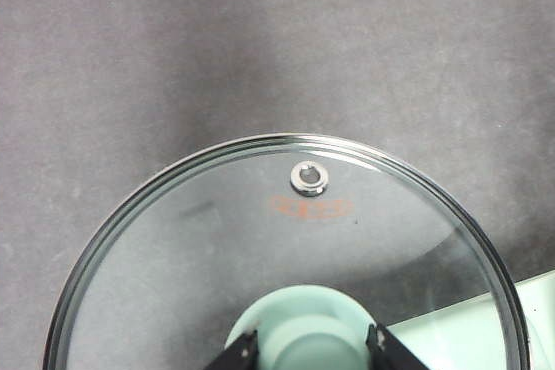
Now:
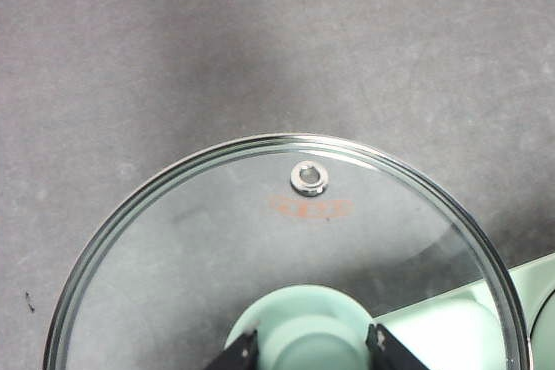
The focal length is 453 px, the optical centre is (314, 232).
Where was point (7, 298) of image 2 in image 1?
[41, 294]
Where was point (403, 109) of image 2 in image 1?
[432, 113]
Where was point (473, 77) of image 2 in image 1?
[503, 82]
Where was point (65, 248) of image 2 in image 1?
hidden
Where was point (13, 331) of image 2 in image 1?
[47, 327]
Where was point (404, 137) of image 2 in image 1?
[433, 141]
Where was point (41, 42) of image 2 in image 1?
[76, 42]
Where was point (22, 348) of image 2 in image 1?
hidden
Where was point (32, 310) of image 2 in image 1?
hidden
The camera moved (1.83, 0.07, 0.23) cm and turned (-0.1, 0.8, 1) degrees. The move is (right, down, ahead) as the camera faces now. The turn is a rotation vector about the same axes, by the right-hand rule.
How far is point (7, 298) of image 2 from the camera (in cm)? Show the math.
In image 1: (41, 294)
Lens distortion: small
Without the rotation = (41, 294) rotated by (0.1, -0.8, -1) degrees = (34, 299)
Parallax in x = 34 - 7 = 27 px
Pixels from centre = 34 - 314 = -280 px
Depth = (focal length × move right - pixels from centre × move ahead) / parallax = (453 × 1.83 - (-280) × 0.23) / 27 = (828.99 - (-64.4)) / 27 = 893.39 / 27 = 33.1 cm
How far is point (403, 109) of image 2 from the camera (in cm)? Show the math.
In image 1: (432, 113)
Lens distortion: small
Without the rotation = (432, 113) rotated by (0.1, -0.8, -1) degrees = (423, 111)
Parallax in x = 423 - 403 = 20 px
Pixels from centre = 423 - 314 = 109 px
Depth = (focal length × move right - pixels from centre × move ahead) / parallax = (453 × 1.83 - 109 × 0.23) / 20 = (828.99 - 25.07) / 20 = 803.92 / 20 = 40.2 cm
